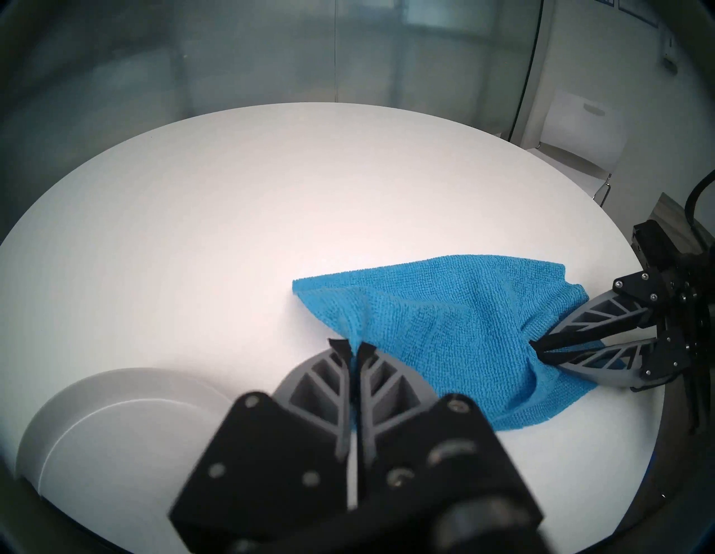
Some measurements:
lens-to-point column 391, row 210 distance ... 294 mm
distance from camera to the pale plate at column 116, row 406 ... 131 mm
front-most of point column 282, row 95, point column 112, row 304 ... point column 112, row 304
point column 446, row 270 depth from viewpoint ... 212 mm
